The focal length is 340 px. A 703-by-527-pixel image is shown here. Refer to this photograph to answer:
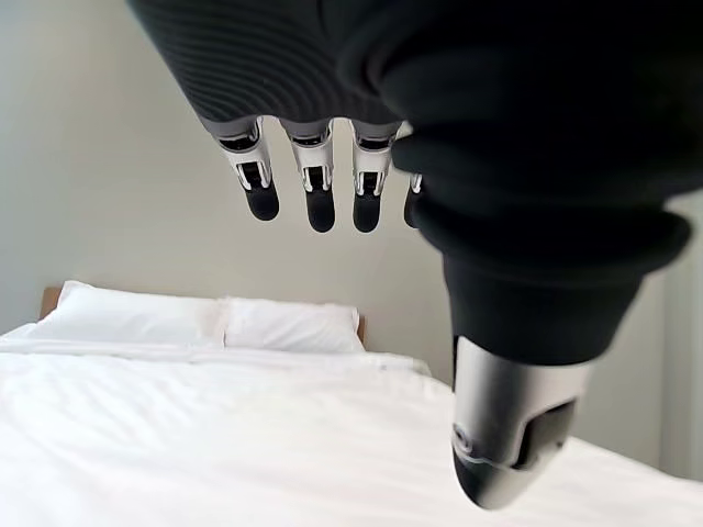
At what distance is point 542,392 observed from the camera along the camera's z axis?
6.8 centimetres

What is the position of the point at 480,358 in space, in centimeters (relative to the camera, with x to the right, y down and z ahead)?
(2.5, 1.5, 7.0)

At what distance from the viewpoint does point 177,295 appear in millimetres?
960

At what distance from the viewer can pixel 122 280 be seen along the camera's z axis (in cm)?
95.2

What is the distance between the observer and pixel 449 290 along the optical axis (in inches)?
2.78

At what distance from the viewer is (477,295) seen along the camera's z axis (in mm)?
64

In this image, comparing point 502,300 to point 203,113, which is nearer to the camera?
point 502,300

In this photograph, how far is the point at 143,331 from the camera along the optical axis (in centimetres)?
87.2

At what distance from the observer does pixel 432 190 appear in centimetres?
6.1

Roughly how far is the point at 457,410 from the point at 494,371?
0.019 metres

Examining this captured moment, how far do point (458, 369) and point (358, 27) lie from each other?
0.221 feet

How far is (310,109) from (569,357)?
0.250 ft

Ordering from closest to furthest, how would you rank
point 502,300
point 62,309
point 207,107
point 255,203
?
point 502,300
point 207,107
point 255,203
point 62,309

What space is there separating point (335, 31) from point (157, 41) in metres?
0.039

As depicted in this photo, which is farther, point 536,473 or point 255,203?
point 255,203

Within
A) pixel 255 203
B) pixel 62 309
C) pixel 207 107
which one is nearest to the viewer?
pixel 207 107

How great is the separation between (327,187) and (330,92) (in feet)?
0.343

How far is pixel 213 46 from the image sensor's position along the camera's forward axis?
0.217 ft

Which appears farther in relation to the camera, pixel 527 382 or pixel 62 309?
pixel 62 309

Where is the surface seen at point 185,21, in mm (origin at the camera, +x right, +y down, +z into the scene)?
(-32, -48, 63)

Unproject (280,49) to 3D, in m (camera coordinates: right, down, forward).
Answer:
(-0.015, -0.043, 0.064)

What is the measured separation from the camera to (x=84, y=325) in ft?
2.791

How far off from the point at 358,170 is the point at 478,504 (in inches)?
5.51
